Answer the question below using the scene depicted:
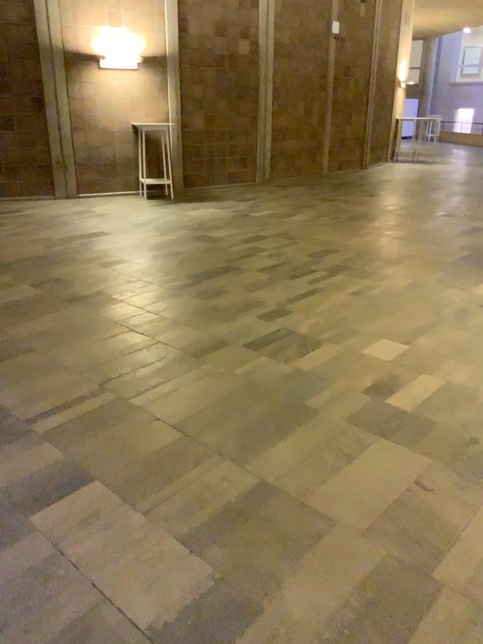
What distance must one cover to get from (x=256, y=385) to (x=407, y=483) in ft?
3.35

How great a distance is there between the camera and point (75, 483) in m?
2.16

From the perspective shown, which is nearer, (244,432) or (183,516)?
(183,516)

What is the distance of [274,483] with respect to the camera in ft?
7.10

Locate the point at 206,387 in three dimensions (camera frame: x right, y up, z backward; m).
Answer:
(-0.19, -0.39, -2.91)

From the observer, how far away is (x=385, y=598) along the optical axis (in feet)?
5.42

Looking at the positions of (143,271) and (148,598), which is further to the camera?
(143,271)

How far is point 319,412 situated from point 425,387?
2.16 feet

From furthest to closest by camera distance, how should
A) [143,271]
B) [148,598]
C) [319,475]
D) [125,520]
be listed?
[143,271]
[319,475]
[125,520]
[148,598]

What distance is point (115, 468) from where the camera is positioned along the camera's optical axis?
2246mm

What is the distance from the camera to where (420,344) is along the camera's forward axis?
11.3 ft

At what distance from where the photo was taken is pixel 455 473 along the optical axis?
7.26 feet

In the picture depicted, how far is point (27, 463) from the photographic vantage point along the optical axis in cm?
229

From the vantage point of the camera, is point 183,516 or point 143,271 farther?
point 143,271

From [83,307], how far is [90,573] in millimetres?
2571

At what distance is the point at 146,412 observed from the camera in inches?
105

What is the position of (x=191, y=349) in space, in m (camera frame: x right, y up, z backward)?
(-0.31, -0.22, -3.36)

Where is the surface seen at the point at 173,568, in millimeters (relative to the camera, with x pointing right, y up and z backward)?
(-220, -834, -1761)

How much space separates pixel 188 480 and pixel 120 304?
7.16ft

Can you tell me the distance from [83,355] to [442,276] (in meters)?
3.20

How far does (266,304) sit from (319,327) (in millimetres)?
571

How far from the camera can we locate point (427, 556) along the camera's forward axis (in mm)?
1811

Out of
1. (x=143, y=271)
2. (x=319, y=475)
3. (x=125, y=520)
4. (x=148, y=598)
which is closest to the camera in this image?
(x=148, y=598)
